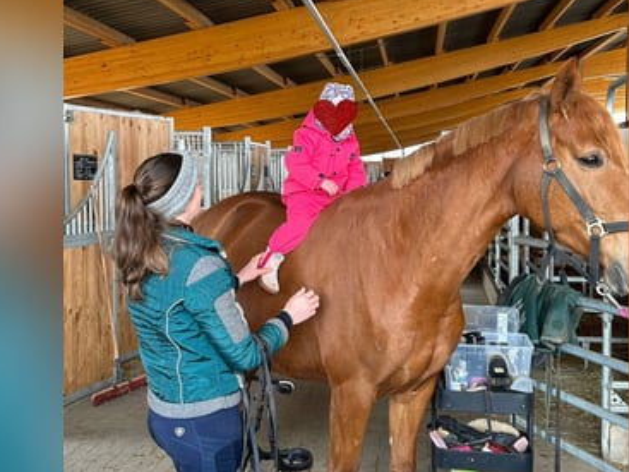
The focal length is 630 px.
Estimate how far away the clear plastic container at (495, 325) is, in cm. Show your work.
Edges: (464, 323), (520, 323)
Physical span ≈ 30.8 cm
Apparent span = 520 - 464 = 56 px
Distance = focal length * physical span / apparent span = 630 * 30.8 / 56 = 346.5 cm
